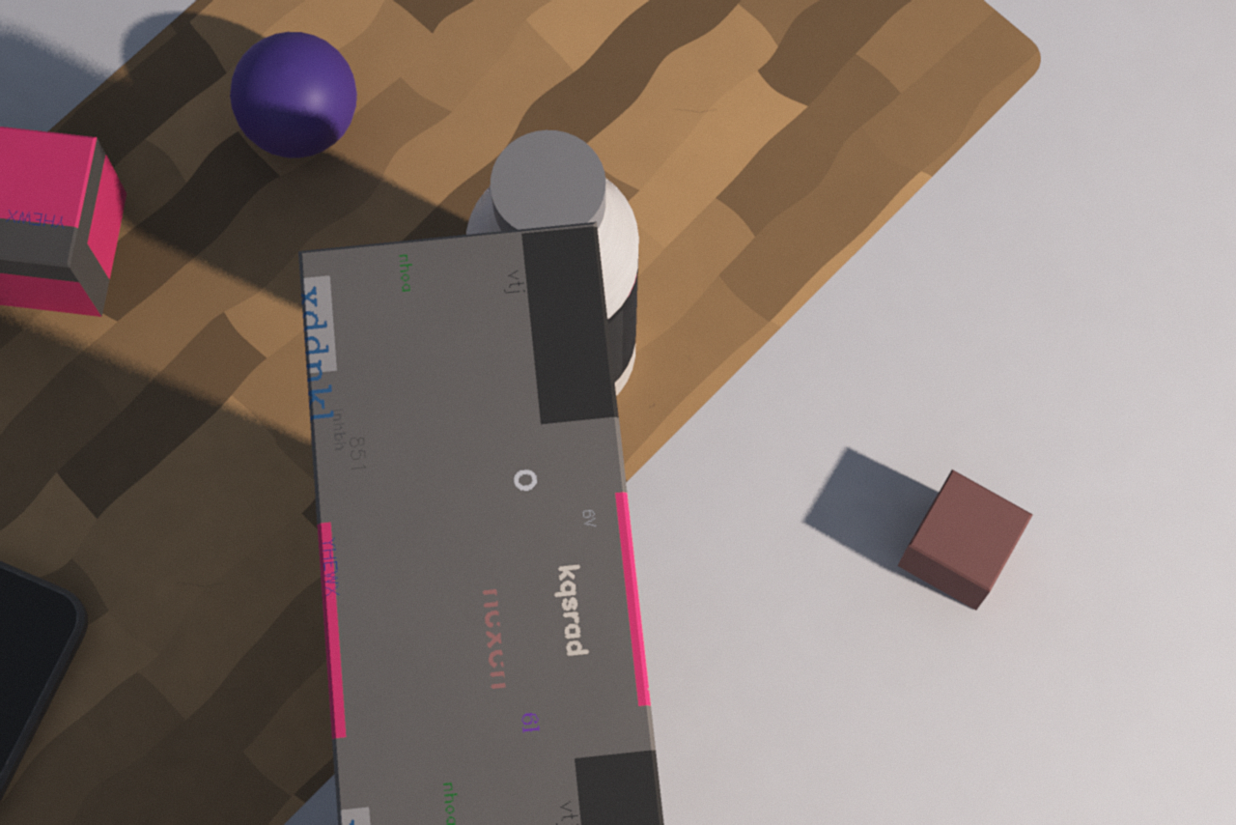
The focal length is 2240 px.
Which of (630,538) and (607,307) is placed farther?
(607,307)

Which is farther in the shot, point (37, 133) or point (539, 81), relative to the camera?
point (539, 81)

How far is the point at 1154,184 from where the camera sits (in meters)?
0.726

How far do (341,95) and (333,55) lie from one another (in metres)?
0.013

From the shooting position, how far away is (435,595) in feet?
1.301

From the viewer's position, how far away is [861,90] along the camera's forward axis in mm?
735

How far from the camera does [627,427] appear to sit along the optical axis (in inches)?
27.61

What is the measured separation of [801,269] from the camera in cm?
71.7

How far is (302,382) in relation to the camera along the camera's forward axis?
27.77 inches

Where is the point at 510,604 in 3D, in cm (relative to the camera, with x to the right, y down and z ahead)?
(-1.9, 3.4, 39.6)

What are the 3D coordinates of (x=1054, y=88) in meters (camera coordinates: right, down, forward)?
(0.143, -0.106, 0.736)

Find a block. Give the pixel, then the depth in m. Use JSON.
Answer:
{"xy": [965, 540], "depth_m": 0.663}

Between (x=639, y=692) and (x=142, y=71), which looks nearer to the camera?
(x=639, y=692)

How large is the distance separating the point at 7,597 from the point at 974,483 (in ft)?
0.960

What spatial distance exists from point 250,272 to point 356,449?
324 millimetres

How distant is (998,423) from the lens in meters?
0.702

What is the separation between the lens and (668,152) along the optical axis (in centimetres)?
72.9

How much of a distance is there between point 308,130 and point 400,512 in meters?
0.321
